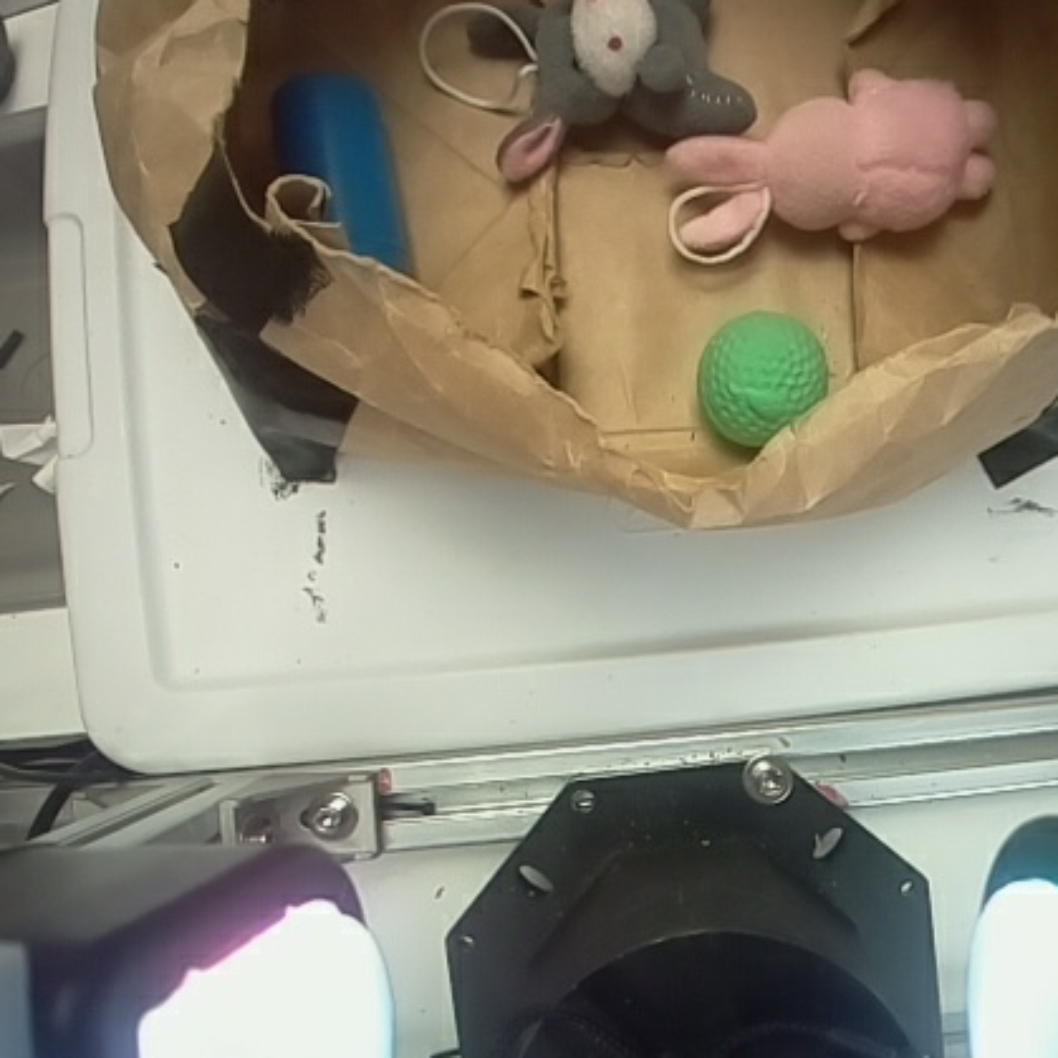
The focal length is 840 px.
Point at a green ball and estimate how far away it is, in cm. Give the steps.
Location: (766, 374)
Opposite edges: (705, 413), (813, 333)
Size in the image = √((813 - 705)² + (413 - 333)²) = 134 px
Real size ≈ 4.1 cm
Depth = focal length × real size / size in the image = 840 × 4.1 / 134 = 25.7 cm
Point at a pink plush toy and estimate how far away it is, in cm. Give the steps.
Location: (867, 162)
Opposite edges: (685, 193), (994, 128)
Size in the image = √((994 - 685)² + (193 - 128)²) = 316 px
Real size ≈ 9.7 cm
Depth = focal length × real size / size in the image = 840 × 9.7 / 316 = 25.8 cm
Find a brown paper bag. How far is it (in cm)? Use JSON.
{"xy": [551, 326], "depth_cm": 27.1}
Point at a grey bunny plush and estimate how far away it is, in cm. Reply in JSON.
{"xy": [619, 46], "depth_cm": 23.2}
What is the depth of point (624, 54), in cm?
23.4
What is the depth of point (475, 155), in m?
0.277
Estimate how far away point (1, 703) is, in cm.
34.8
